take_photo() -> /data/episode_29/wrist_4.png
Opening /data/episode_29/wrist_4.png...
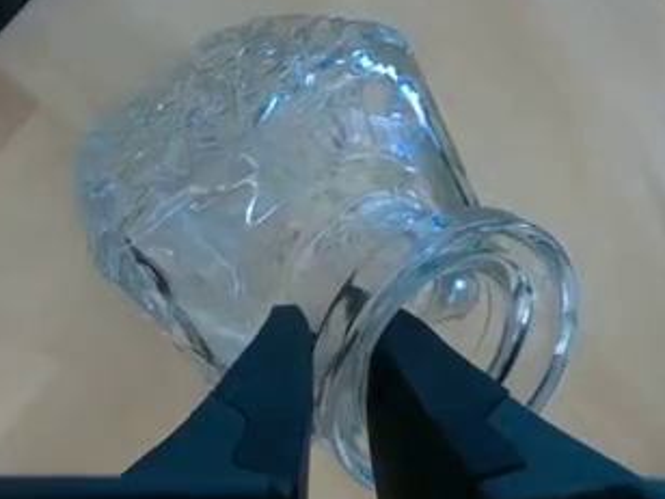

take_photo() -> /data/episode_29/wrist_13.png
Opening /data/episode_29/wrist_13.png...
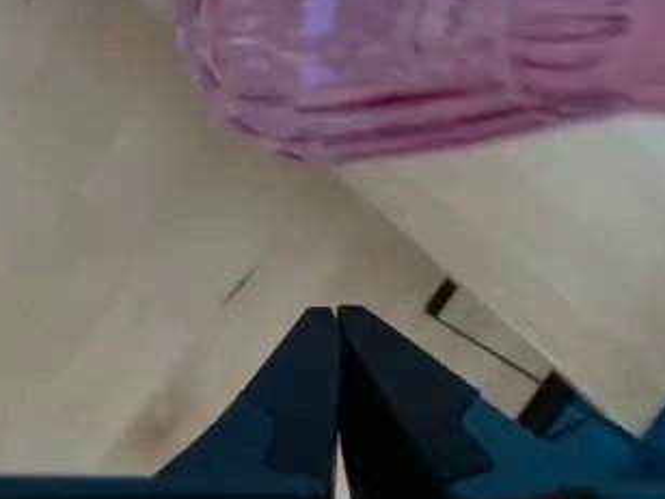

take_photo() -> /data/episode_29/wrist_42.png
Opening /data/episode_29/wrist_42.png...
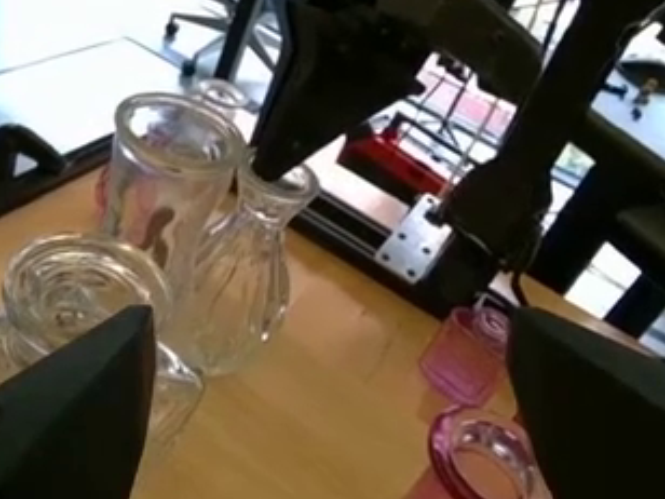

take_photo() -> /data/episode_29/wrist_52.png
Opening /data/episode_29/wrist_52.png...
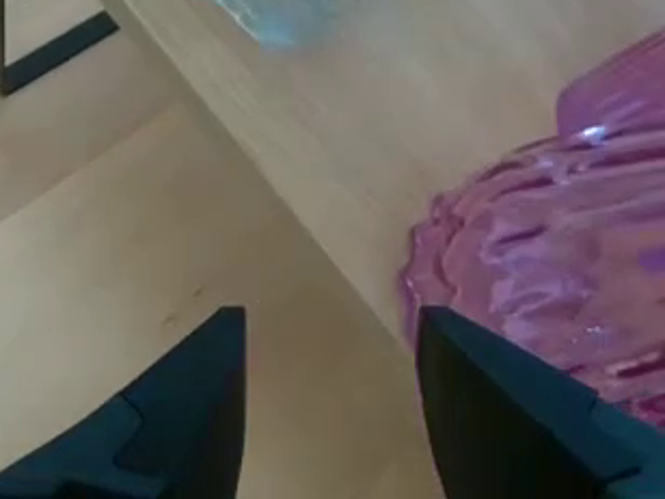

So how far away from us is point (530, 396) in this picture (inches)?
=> Approximately 3.1in.
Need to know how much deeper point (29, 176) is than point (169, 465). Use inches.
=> 8.6in.
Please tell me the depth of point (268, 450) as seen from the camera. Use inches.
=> 11.7in, roughly.
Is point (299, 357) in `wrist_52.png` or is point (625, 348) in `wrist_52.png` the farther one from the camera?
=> I'd go with point (299, 357) in `wrist_52.png`.
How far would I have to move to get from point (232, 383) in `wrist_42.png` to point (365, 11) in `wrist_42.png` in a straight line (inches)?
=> My estimate is 13.3in.
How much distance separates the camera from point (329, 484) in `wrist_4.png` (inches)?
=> 18.2in.
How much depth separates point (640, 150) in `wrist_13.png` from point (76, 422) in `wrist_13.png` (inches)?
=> It's 3.2in farther away.
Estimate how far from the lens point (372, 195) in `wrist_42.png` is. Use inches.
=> It's roughly 32.9in from the lens.
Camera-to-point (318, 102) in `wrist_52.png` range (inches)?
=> Roughly 6.8in from the viewpoint.
